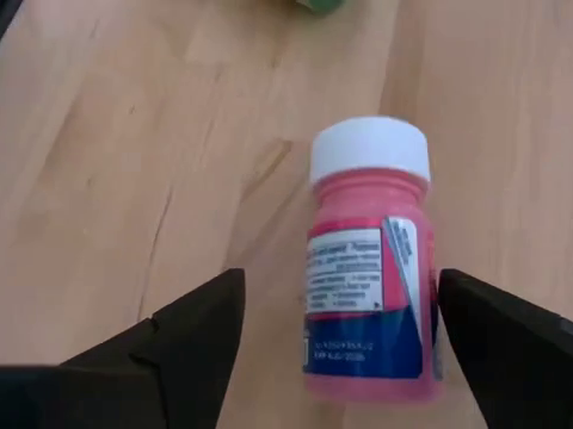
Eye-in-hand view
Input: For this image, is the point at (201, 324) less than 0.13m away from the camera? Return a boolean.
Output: true
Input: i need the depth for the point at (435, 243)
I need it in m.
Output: approx. 0.133m
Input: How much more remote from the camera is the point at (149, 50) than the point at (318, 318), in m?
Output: approx. 0.089m
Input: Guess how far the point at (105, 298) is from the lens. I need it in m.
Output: approx. 0.147m
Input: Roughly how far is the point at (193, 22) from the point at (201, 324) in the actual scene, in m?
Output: approx. 0.162m
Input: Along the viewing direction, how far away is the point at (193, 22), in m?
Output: approx. 0.187m
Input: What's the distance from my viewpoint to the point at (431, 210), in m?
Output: approx. 0.137m
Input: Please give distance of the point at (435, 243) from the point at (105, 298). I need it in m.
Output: approx. 0.122m
